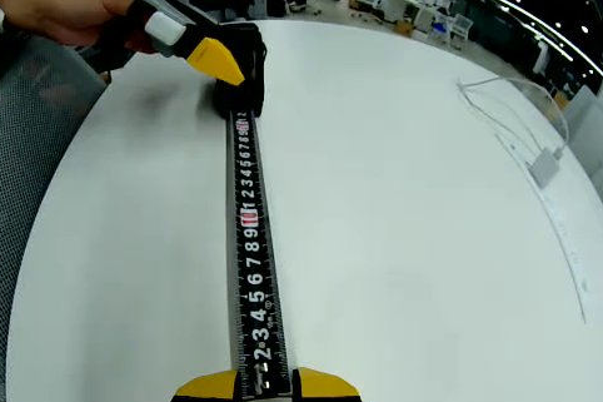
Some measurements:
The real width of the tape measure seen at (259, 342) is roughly 2.3 cm.
